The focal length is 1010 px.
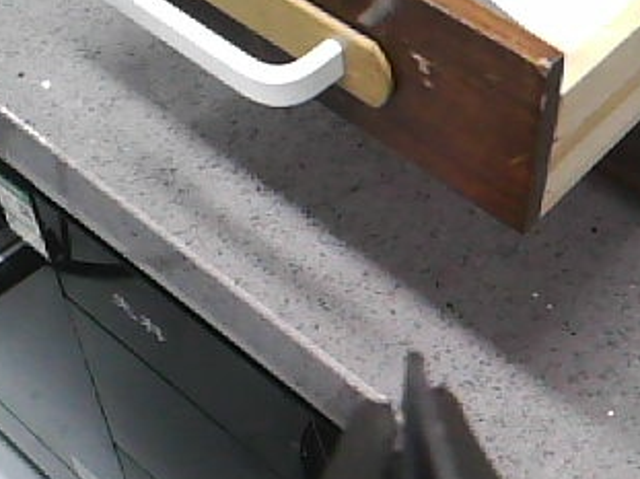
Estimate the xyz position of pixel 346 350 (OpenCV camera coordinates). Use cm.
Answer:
(1.2, 4.8, 43.7)

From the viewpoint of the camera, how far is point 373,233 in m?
0.478

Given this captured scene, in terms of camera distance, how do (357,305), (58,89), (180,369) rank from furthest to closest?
1. (180,369)
2. (58,89)
3. (357,305)

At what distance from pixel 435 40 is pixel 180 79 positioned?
0.261 metres

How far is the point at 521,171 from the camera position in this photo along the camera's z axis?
0.319m

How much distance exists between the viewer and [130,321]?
0.625 meters

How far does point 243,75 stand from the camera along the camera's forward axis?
13.44 inches

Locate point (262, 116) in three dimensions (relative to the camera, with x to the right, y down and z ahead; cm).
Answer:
(-3.0, -6.4, 52.9)

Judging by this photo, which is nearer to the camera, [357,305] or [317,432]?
[357,305]

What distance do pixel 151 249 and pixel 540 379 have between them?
199 mm

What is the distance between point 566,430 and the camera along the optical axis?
1.345 feet

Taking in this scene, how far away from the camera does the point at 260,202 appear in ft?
1.613

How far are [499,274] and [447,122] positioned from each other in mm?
145

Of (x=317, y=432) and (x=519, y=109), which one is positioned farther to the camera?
(x=317, y=432)

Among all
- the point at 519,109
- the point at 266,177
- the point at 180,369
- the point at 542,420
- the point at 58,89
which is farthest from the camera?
the point at 180,369

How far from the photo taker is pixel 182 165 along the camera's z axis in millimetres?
508

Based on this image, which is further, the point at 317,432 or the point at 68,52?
the point at 68,52

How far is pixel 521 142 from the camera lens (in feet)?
1.017

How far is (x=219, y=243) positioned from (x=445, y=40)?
0.198m

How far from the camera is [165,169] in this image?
50.7 centimetres

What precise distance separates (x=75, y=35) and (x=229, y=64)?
0.839 ft

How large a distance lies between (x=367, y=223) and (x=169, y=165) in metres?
0.104

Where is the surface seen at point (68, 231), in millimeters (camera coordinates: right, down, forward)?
(-143, -5, 593)
